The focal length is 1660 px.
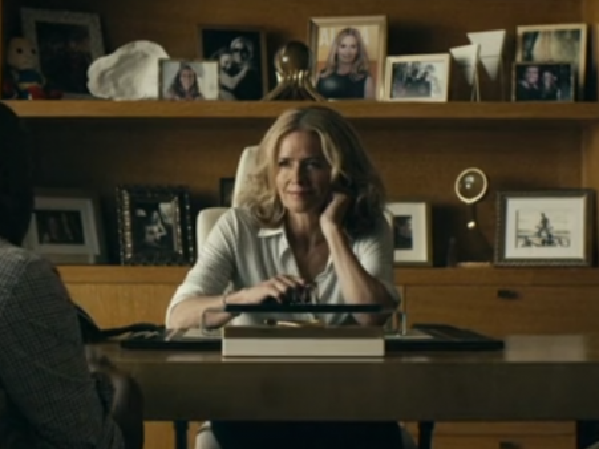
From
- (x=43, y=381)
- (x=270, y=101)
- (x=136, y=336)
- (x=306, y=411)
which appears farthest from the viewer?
(x=270, y=101)

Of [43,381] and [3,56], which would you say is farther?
[3,56]

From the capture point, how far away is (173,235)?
4864 mm

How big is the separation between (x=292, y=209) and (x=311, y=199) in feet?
0.16

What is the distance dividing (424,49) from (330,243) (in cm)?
149

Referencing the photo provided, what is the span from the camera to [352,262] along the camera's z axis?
11.8 feet

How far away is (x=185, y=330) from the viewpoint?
10.3 feet

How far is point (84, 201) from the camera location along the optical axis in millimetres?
4900

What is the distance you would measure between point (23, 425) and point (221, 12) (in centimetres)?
295

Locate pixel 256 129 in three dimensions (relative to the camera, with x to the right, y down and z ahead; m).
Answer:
(-0.13, -0.29, 5.01)

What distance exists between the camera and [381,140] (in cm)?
500

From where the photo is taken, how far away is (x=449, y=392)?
2.48 meters

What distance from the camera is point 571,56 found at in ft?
15.8

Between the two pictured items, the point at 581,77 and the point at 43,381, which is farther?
the point at 581,77

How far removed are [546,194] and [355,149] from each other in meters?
1.23

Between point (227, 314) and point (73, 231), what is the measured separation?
1.73 m

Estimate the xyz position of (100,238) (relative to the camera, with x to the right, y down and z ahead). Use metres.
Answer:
(-0.59, 0.04, 4.91)

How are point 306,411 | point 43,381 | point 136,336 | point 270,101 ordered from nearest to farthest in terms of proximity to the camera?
point 43,381
point 306,411
point 136,336
point 270,101

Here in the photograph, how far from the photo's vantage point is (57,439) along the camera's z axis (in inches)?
83.7

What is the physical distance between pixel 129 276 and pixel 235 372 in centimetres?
219

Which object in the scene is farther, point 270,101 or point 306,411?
point 270,101

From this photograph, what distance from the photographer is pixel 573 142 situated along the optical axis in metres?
4.99

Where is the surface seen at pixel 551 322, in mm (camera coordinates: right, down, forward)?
(699, 271, 4577)
